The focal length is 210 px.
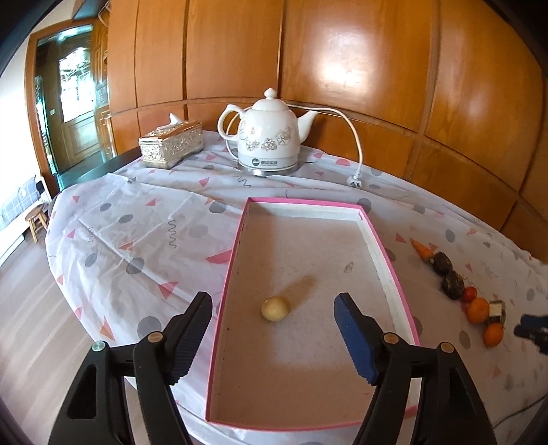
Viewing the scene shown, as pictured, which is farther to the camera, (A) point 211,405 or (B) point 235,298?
(B) point 235,298

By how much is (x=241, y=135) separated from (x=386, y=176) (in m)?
0.372

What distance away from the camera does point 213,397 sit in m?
0.129

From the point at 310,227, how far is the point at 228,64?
57.8 centimetres

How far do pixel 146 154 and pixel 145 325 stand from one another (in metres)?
0.505

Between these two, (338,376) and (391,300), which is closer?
(338,376)

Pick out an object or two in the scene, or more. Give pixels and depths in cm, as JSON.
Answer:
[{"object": "white kettle", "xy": [269, 137], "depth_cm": 40.9}, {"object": "pink-rimmed tray", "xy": [373, 236], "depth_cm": 27.6}, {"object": "tissue box", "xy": [171, 144], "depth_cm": 48.0}]

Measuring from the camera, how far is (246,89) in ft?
1.687

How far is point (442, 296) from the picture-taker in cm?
23.1

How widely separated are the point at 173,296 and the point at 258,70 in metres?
0.606

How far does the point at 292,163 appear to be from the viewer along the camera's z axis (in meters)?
0.479

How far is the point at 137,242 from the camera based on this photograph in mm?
284

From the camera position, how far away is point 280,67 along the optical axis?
0.435 meters

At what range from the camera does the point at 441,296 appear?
0.762ft

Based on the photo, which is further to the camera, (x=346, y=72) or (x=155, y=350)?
(x=346, y=72)

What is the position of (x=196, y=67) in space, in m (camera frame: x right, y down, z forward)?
(-0.265, -0.594, 0.513)

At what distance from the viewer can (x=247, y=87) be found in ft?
1.669

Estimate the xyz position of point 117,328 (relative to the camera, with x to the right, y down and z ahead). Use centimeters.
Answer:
(-18.3, 10.7, 18.2)
